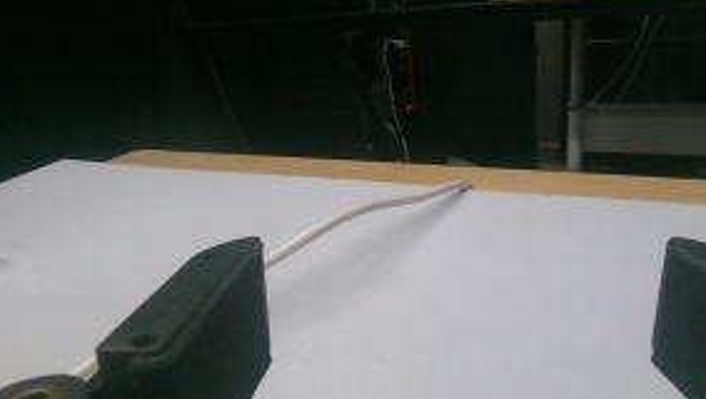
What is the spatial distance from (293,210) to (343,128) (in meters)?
1.278

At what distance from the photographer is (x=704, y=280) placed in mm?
82

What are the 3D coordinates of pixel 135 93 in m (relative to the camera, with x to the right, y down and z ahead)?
(-0.496, -0.242, 1.312)

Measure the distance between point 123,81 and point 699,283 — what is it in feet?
4.448

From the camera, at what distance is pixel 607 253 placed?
0.326 m

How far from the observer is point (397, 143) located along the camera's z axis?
2.020 meters

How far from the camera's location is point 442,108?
209.1 cm

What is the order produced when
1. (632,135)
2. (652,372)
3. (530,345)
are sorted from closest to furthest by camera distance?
(652,372)
(530,345)
(632,135)

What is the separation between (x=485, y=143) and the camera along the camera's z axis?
2028 millimetres

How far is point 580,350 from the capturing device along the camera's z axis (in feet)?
0.822

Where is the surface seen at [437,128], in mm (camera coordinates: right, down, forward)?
(337, -278, 2139)

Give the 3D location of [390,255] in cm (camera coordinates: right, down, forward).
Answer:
(2.6, 3.8, 36.3)

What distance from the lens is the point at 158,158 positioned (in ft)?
2.472

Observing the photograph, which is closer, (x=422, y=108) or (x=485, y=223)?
(x=485, y=223)

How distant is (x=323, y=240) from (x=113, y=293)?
0.143 meters

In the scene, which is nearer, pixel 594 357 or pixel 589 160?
pixel 594 357

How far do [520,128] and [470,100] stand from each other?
217 millimetres

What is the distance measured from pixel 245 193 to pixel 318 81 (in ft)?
4.030

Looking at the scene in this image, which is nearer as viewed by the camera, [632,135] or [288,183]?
[288,183]

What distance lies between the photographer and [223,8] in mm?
1559

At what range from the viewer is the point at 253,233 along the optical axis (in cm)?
42.7

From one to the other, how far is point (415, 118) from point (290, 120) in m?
0.568

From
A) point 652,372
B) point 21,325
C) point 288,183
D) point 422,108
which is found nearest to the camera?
point 652,372
